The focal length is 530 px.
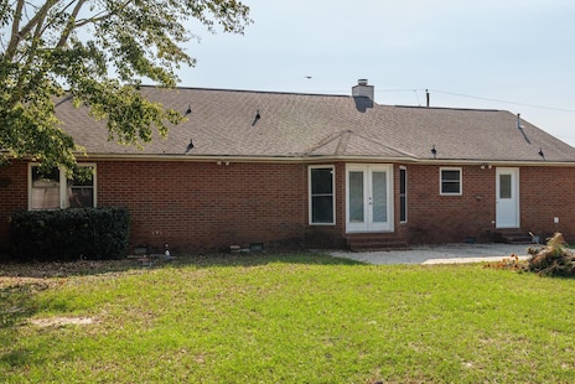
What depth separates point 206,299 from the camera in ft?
25.6

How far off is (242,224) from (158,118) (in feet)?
14.2

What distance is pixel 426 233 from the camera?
54.5 feet

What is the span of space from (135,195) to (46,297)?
6317mm

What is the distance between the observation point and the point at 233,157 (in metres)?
14.6

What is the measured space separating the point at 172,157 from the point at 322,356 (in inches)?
392

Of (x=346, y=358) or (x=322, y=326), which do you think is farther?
(x=322, y=326)

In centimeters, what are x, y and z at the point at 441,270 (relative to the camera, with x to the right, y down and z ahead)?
(306, 156, 1063)

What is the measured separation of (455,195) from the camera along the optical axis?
55.7 feet

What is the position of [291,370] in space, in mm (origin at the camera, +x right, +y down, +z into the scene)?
(38, 1591, 4727)

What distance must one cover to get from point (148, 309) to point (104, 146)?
7.76 meters

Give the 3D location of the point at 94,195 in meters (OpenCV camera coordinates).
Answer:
(-5.03, 0.08, 13.89)

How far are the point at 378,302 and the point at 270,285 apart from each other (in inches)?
82.4

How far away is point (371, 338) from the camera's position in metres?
5.66

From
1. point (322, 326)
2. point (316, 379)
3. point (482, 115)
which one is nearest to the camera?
point (316, 379)

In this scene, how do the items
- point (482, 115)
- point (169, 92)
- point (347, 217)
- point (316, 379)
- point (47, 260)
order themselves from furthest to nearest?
1. point (482, 115)
2. point (169, 92)
3. point (347, 217)
4. point (47, 260)
5. point (316, 379)

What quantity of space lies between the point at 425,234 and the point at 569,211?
5.54 metres

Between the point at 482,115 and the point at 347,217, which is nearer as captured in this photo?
the point at 347,217

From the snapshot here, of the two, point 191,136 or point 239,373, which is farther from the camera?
point 191,136

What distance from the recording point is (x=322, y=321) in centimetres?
640

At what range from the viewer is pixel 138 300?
25.4ft

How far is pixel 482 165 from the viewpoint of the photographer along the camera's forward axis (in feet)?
56.6

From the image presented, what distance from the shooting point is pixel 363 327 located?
613cm
